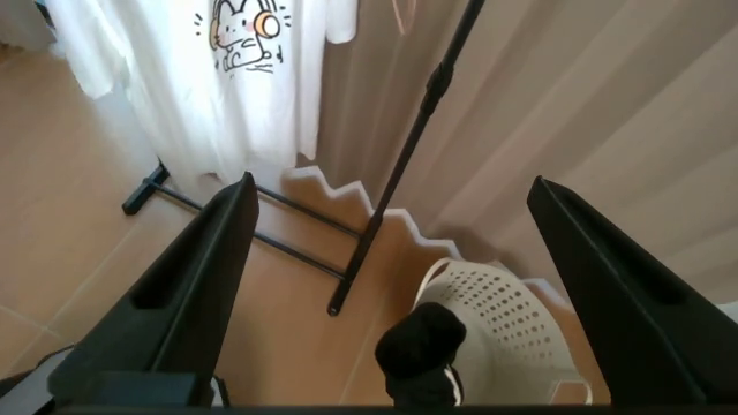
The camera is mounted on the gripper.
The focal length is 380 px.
1. What is the depth value of the spot at x=453, y=271? Tell me briefly.
Roughly 101.5 cm.
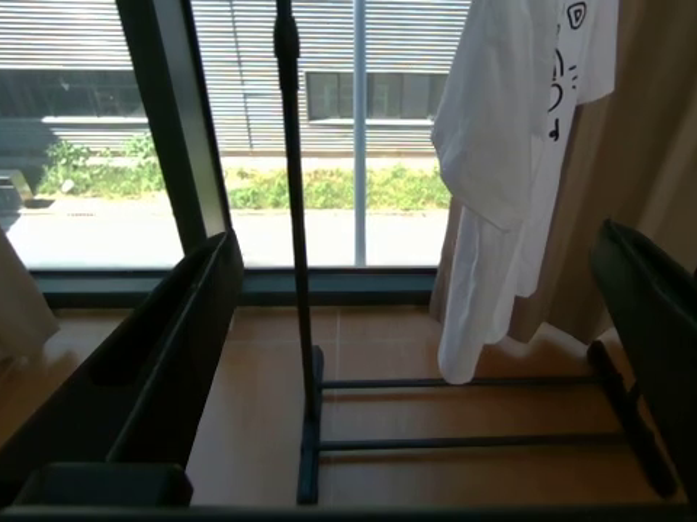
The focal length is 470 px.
2. What is the depth value of the spot at x=45, y=129? Tell me briefly.
Roughly 130.4 cm.
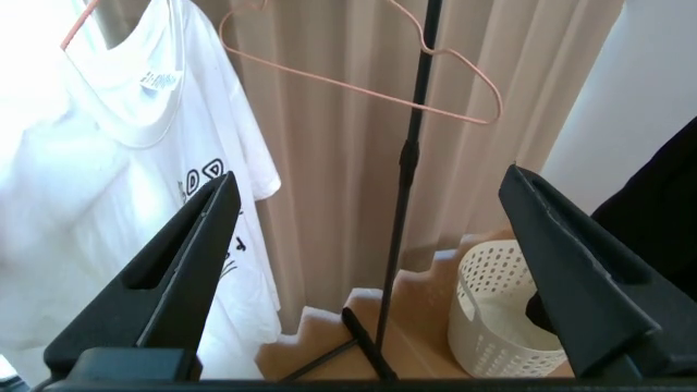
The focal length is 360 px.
3. What is the depth value of the spot at x=474, y=253? Tell me briefly.
Roughly 113.3 cm.
